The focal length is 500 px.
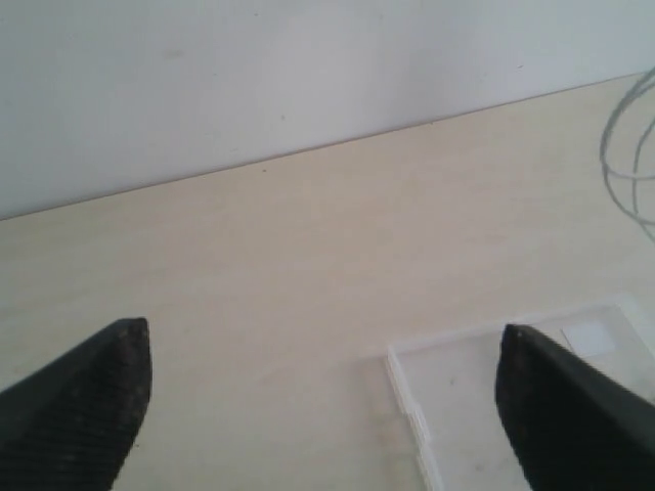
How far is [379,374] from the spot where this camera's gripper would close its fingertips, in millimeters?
248

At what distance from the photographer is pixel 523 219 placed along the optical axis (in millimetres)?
444

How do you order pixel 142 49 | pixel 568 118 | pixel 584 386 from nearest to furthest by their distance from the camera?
pixel 584 386, pixel 142 49, pixel 568 118

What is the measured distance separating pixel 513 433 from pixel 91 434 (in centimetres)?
8.7

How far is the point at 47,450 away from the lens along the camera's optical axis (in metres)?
0.078

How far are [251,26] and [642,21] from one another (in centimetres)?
40.8

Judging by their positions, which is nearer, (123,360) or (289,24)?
(123,360)

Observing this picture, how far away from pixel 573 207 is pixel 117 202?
0.410 metres

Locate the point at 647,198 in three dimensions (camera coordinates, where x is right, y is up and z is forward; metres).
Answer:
(0.289, 0.021, 0.457)

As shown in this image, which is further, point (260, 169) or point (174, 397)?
point (260, 169)

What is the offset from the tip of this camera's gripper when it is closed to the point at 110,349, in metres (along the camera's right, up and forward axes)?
(-0.044, 0.007, -0.021)

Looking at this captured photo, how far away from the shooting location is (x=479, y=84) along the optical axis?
515 millimetres

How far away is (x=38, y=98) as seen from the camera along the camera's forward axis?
0.379 metres

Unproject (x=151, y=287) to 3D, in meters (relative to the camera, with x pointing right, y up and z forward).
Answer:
(-0.137, -0.052, 0.400)

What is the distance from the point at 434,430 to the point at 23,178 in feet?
1.247

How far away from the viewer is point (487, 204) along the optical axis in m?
0.456

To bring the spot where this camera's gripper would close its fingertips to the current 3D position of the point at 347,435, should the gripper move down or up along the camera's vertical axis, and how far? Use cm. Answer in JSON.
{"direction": "down", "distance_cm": 10.6}

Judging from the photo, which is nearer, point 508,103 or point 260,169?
point 260,169

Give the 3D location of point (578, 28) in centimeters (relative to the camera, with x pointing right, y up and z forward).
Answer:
(24.9, 19.1, 50.0)

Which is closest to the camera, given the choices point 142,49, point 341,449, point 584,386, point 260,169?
point 584,386

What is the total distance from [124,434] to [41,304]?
335mm

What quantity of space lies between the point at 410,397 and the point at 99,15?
1.102 feet

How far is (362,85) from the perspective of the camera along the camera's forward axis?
0.467 meters

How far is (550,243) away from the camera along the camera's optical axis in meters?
0.426

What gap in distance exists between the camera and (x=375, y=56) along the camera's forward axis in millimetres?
447

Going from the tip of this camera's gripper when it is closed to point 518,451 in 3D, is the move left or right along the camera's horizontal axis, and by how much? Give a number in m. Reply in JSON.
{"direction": "right", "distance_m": 0.040}

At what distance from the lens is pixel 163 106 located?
1.369 ft
